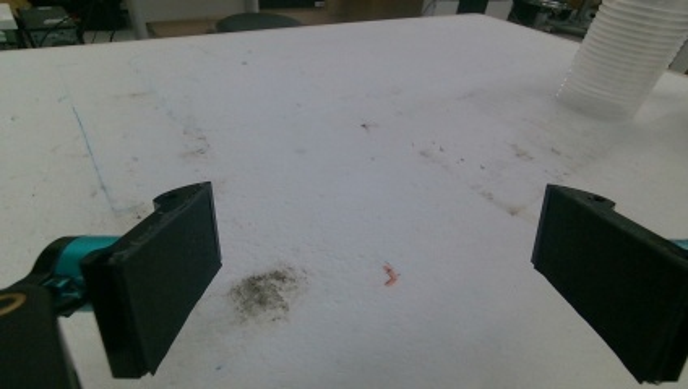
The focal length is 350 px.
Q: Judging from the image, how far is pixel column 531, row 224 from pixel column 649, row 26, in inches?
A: 8.6
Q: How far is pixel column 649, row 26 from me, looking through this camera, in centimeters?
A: 27.9
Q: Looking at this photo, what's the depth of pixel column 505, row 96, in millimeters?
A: 368
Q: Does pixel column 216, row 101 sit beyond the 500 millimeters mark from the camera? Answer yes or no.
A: no
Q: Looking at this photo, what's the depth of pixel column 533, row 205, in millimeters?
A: 217
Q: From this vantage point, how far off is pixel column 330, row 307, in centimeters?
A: 14.1
